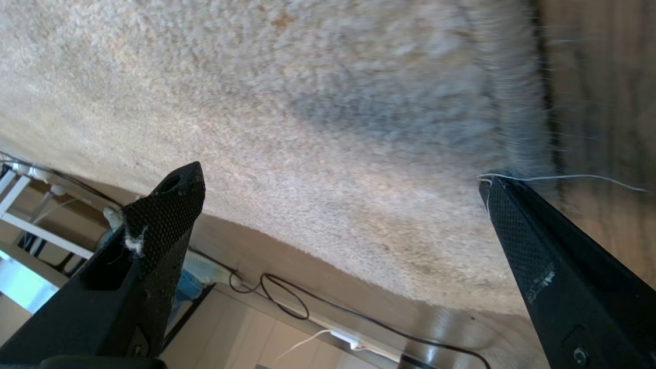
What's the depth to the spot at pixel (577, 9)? 7.6 centimeters
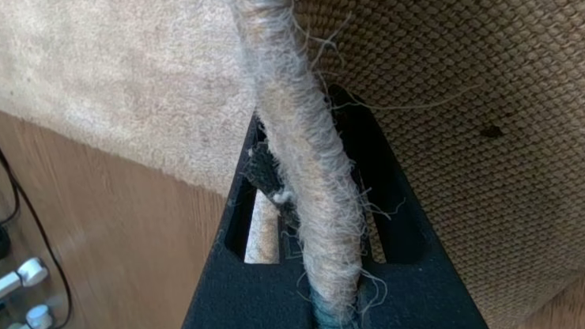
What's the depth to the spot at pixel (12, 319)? 121.9 centimeters
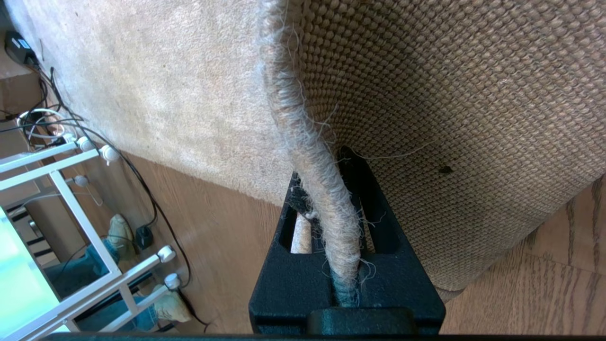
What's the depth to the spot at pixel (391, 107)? 14.7 centimeters
